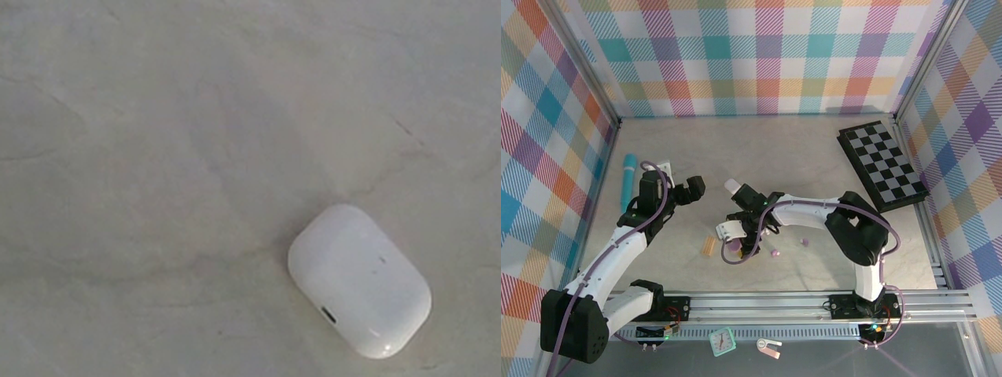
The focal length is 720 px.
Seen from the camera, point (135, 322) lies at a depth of 26 centimetres.
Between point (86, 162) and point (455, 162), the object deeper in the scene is point (455, 162).
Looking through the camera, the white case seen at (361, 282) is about 29 centimetres away.
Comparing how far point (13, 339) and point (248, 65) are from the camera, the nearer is point (13, 339).
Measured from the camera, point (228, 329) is 28 centimetres away.
